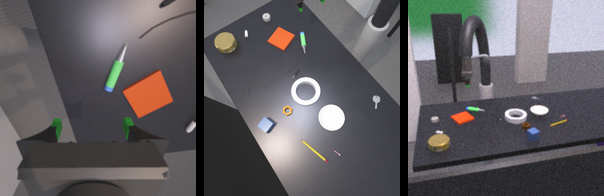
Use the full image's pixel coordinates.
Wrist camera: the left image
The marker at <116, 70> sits 0.242 meters from the camera.
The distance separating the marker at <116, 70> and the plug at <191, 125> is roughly 0.253 meters.
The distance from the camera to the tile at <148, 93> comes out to 0.278 meters.
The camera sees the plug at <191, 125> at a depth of 0.324 meters.
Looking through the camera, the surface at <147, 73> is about 0.266 meters away.
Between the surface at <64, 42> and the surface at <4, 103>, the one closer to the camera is the surface at <64, 42>.
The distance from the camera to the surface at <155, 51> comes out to 0.248 meters.
